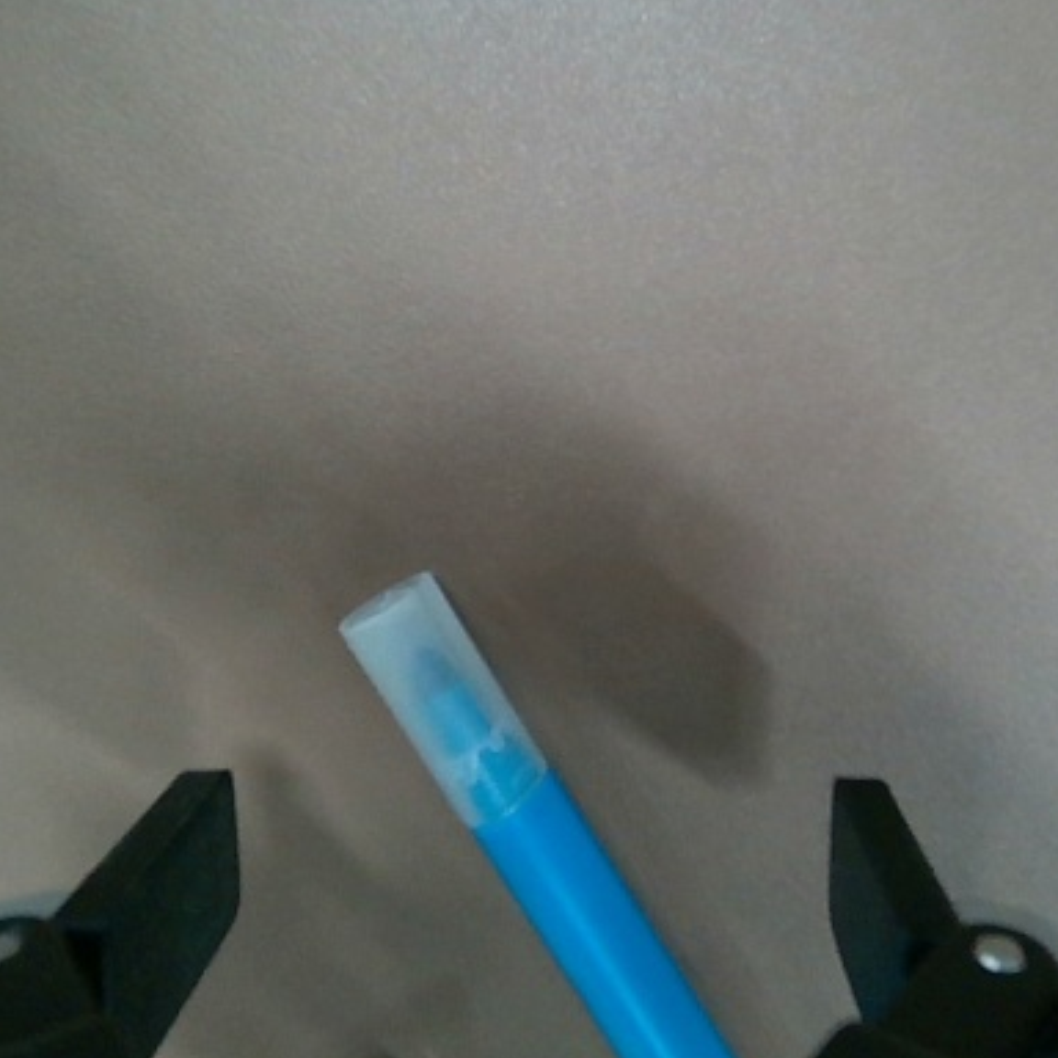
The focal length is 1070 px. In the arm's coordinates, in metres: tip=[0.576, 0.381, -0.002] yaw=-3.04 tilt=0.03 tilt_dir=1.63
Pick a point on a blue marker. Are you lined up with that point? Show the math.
Blue marker: at (535, 852)
Spot straight below the gripper: (545, 808)
Offset right in the image: about -0.001 m
Offset up in the image: about -0.004 m
Image right, in the arm's axes = (cos(yaw), sin(yaw)) = (cos(-3.04), sin(-3.04)) = (-0.995, -0.101)
Image up, in the arm's axes = (-sin(yaw), cos(yaw)) = (0.101, -0.995)
Move = offset right * image right + offset up * image up = -0.001 * (-0.995, -0.101) + (-0.004) * (0.101, -0.995) = (0.001, 0.004) m
Target = tip + move = (0.576, 0.381) + (0.001, 0.004) = (0.577, 0.385) m
Distance to move = sqrt(0.001^2 + 0.004^2) = 0.004 m
Lined up (within 0.02 m)? 0.004 < 0.02, so yes
